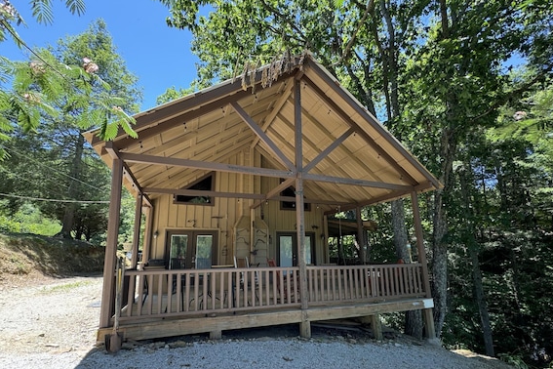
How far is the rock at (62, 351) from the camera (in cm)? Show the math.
Edge pixels: (52, 350), (73, 350)
True size ~ 34.8 cm
Size in the image = 73 - 52 = 21 px
Focal length ~ 280 px
Depth = focal length * true size / size in the image = 280 * 34.8 / 21 = 464.0 cm
